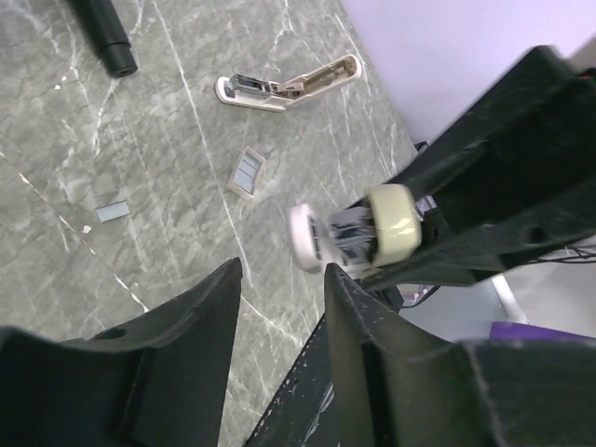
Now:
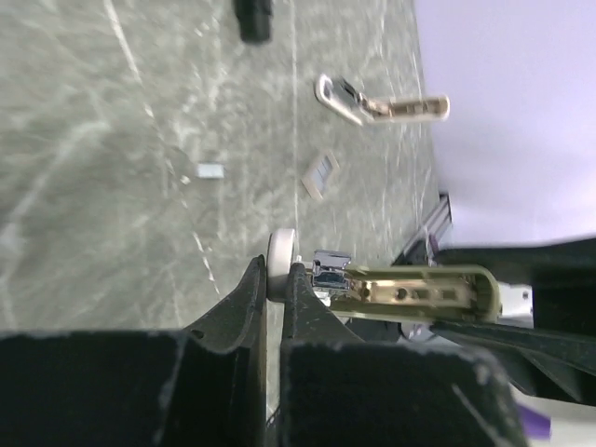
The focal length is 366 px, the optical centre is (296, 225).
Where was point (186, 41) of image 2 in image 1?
[44, 99]
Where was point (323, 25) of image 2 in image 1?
[208, 27]
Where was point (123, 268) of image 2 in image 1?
[41, 330]
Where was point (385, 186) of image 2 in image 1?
[338, 159]
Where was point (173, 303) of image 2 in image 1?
hidden
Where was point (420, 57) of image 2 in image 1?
[346, 15]
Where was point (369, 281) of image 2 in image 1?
moved
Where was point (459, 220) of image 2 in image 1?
hidden
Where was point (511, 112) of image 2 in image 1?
[458, 38]
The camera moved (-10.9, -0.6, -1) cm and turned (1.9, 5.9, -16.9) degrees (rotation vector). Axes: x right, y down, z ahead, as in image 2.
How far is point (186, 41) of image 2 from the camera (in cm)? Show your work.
In image 1: (44, 99)
Lens distortion: small
Corrected for the turn = (44, 99) rotated by (-1.9, -5.9, 16.9) degrees = (39, 26)
Shift in x = 39 − 186 = -147 px
Pixels from centre = 39 − 296 = -257 px
Depth = (focal length × move right − pixels from centre × move ahead) / shift = (366 × (-10.9) − (-257) × (-1)) / (-147) = (-3989.4 − 257) / (-147) = -4246.4 / (-147) = 28.9 cm
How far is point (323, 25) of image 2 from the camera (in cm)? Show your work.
In image 1: (208, 27)
Lens distortion: small
Corrected for the turn = (208, 27) rotated by (-1.9, -5.9, 16.9) degrees = (230, 16)
Shift in x = 230 − 323 = -93 px
Pixels from centre = 230 − 296 = -66 px
Depth = (focal length × move right − pixels from centre × move ahead) / shift = (366 × (-10.9) − (-66) × (-1)) / (-93) = (-3989.4 − 66) / (-93) = -4055.4 / (-93) = 43.6 cm
